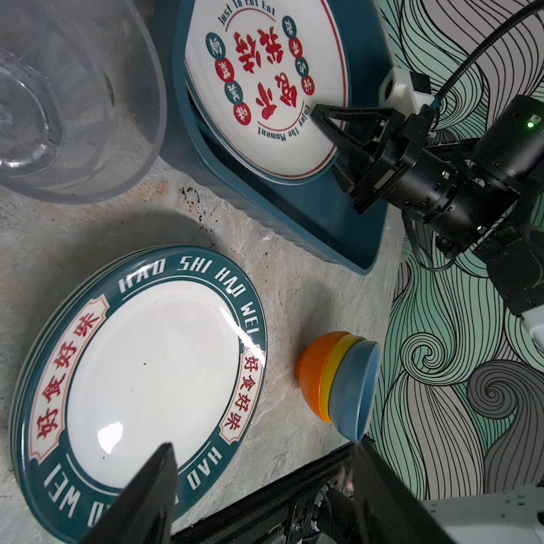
lateral correction for the top plate at pixel (x=266, y=65) (meters; count right as positive): 0.006
up-down alignment to the top plate at pixel (x=266, y=65), tool frame (meters; use signs: + is up): 0.126
end effector to the top plate at pixel (x=266, y=65) axial (meters): 0.263
